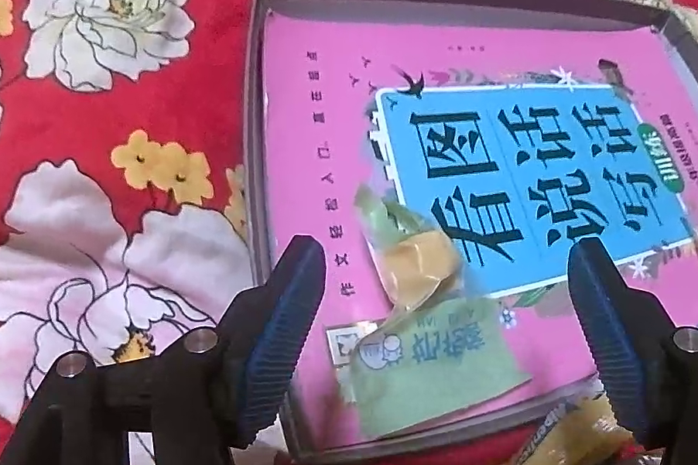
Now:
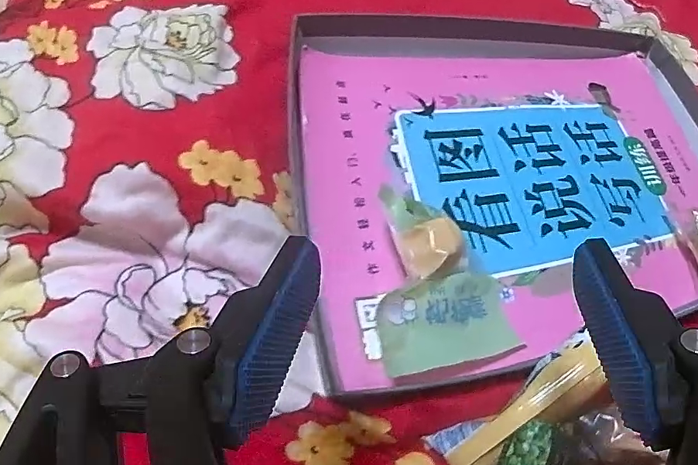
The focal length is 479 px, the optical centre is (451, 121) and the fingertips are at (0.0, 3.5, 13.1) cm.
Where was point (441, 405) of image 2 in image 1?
[430, 462]
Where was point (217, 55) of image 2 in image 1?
[166, 22]
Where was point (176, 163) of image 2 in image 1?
[108, 160]
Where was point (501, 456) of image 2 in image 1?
out of view
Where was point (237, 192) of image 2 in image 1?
[180, 196]
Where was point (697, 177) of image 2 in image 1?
out of view
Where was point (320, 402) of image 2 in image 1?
out of view
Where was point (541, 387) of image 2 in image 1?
[554, 448]
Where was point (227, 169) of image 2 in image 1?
[168, 166]
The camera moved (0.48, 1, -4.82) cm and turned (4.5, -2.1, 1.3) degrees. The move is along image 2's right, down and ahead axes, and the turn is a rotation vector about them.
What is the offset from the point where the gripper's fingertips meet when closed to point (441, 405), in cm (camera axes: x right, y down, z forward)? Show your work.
In image 1: (430, 462)
Lens distortion: too large to triangulate
Estimated depth ≈ 17.3 cm
Right of the camera ≈ -0.4 cm
Down from the camera ≈ 11.7 cm
From the fingertips = (right, down, depth) − fingertips = (-0.4, 11.7, 17.3) − (0.0, 3.5, 13.1) = (-0.4, 8.2, 4.2) cm
Between the fingers? no
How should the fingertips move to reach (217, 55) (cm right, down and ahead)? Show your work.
In image 1: (166, 22)
Lens distortion: too large to triangulate
Estimated depth ≈ 26.7 cm
Right of the camera ≈ -14.4 cm
Down from the camera ≈ -4.1 cm
From the fingertips = (right, down, depth) − fingertips = (-14.4, -4.1, 26.7) − (0.0, 3.5, 13.1) = (-14.4, -7.6, 13.6) cm
Between the fingers? no
